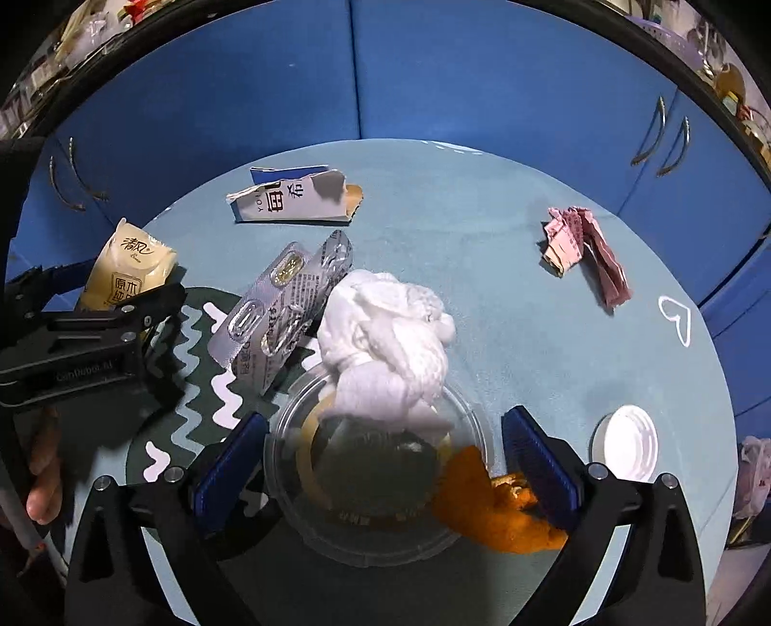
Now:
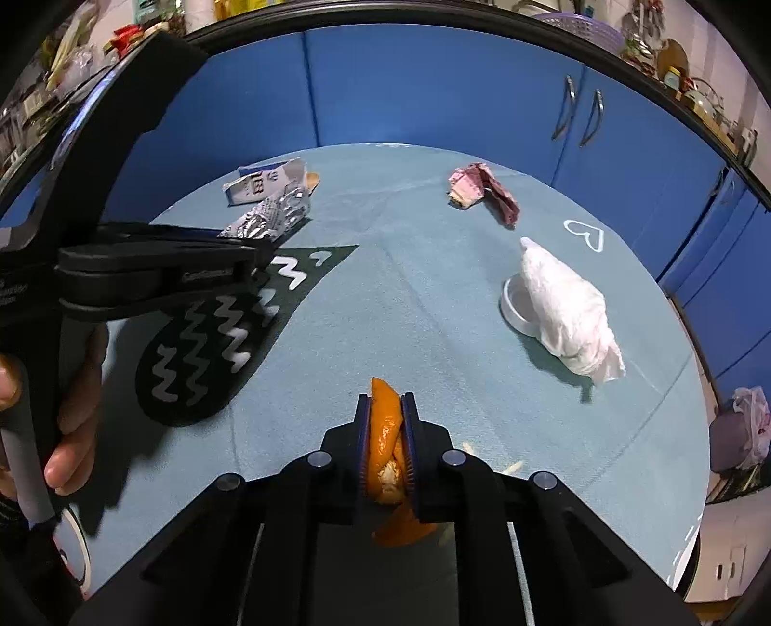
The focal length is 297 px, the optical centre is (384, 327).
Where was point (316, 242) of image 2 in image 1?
hidden
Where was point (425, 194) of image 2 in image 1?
[511, 245]
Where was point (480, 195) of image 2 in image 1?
[578, 256]
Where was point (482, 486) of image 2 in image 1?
on the gripper
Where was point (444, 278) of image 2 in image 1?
[536, 405]
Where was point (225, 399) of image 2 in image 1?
[243, 552]
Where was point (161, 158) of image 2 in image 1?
[159, 143]
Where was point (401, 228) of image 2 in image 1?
[483, 306]
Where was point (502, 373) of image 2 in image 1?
hidden
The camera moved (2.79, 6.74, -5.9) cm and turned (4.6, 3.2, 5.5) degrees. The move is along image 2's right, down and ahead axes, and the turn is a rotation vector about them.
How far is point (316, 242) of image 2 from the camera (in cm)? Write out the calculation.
Match in image 1: hidden, so can't triangulate
Estimated depth ≈ 19.5 cm
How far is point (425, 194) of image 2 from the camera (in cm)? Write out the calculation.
Match in image 1: (511, 245)
Lens distortion: too large to triangulate
Estimated depth ≈ 22.8 cm
